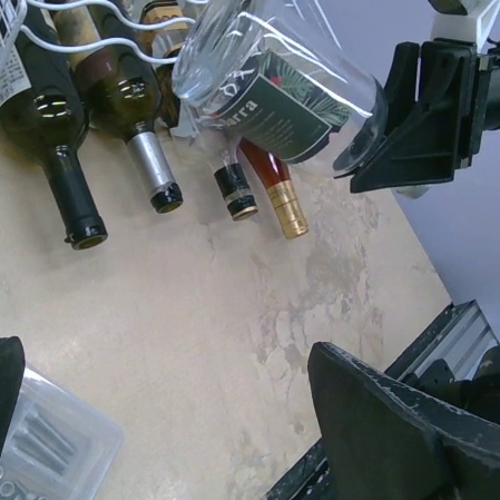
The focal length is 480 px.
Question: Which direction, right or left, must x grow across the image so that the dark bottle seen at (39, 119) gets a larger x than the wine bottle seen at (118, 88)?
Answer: left

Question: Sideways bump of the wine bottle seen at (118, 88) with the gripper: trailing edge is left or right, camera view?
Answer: right

